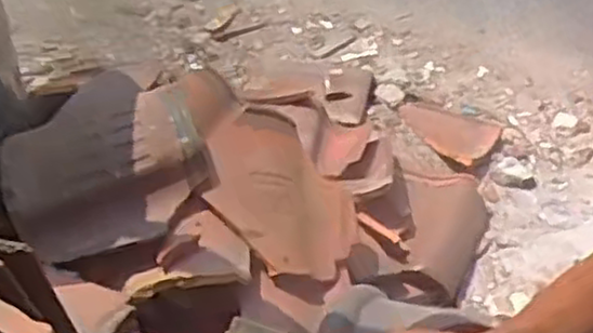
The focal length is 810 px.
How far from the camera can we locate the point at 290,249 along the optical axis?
135.3cm

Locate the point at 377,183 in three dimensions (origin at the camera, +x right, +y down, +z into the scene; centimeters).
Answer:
(15.9, 3.3, 159.8)

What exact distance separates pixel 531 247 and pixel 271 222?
573 mm

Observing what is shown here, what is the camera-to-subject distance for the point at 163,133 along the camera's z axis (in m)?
1.346

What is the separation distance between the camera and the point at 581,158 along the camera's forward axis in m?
1.885

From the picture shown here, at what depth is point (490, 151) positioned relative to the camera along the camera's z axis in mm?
1878

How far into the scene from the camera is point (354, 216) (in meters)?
1.499

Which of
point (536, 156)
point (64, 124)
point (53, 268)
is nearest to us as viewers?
point (53, 268)

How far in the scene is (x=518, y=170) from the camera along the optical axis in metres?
1.831

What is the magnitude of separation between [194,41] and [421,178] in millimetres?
925

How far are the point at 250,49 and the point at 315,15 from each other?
0.917 feet

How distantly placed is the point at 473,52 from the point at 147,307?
1336mm

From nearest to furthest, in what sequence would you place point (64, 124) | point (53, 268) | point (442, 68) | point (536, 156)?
point (53, 268), point (64, 124), point (536, 156), point (442, 68)

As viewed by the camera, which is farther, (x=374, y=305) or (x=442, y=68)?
(x=442, y=68)

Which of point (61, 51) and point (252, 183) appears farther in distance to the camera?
point (61, 51)

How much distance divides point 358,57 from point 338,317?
1.146 m

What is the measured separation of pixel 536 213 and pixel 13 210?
3.399 feet

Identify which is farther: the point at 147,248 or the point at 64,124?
the point at 64,124

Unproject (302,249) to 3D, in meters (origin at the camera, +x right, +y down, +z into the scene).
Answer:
(0.010, 0.139, 1.363)

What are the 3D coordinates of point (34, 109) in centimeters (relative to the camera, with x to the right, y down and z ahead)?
(-51.4, -11.1, 162.9)

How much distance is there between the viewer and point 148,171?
1.315 metres

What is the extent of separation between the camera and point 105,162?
1.317m

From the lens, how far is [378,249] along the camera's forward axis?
147.9 cm
